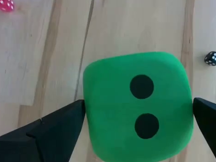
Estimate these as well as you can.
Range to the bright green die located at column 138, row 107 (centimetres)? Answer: 10.3 centimeters
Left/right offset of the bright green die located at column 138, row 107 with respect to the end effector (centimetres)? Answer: 0.4 centimeters left
